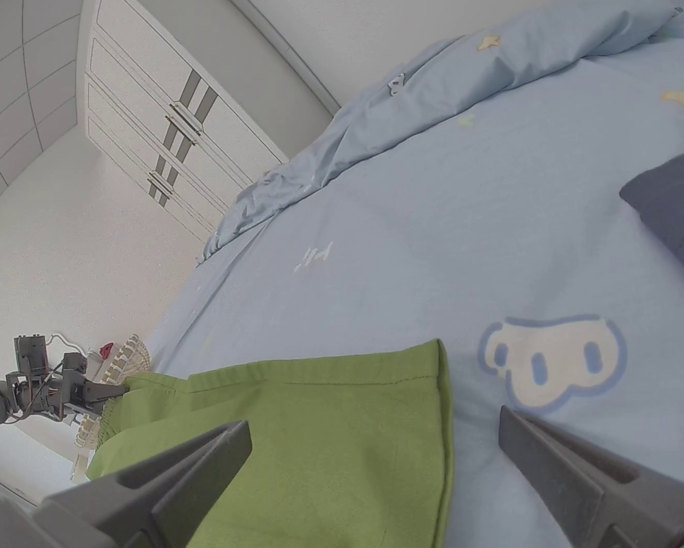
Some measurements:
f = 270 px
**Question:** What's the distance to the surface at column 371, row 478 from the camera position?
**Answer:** approximately 0.081 metres

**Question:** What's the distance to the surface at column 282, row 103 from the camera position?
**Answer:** approximately 1.231 metres

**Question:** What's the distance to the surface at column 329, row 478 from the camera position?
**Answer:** approximately 0.091 metres

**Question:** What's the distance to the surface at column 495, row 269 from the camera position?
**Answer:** approximately 0.114 metres

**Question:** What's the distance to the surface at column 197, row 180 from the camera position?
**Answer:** approximately 1.599 metres

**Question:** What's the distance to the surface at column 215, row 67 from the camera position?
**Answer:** approximately 0.994 metres

